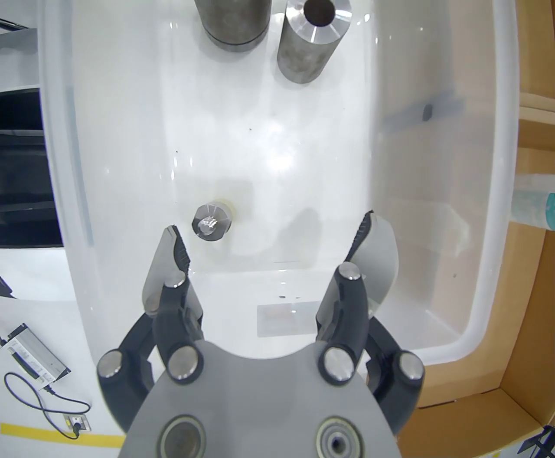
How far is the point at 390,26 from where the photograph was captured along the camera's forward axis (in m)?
0.142

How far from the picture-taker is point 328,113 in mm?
167

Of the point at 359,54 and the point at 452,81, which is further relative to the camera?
the point at 359,54

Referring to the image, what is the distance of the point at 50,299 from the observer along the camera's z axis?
423 mm

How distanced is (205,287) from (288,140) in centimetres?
14.7

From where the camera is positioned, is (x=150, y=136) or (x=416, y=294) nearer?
(x=416, y=294)

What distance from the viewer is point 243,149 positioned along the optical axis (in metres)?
0.167

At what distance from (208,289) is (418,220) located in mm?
174

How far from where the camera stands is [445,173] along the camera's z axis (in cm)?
11.2

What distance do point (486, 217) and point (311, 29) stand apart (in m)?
0.133

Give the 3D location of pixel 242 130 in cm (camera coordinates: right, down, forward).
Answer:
(-2.4, -7.0, 16.5)

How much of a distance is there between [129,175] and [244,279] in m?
0.126

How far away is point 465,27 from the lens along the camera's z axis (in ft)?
0.288

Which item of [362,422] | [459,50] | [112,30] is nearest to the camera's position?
[362,422]

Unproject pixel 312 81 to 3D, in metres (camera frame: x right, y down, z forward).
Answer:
(0.032, -0.109, 0.161)

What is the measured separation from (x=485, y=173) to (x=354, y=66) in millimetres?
128

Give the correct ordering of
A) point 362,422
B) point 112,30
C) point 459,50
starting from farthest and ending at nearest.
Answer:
point 112,30 → point 459,50 → point 362,422

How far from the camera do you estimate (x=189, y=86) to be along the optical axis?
0.511 feet

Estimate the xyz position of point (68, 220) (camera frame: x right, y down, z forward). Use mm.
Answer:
(-88, 1, 84)

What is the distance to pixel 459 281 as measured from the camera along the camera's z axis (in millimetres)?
107

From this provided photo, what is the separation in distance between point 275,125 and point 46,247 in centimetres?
53.1

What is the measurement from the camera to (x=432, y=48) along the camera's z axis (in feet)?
0.359

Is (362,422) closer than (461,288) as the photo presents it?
Yes
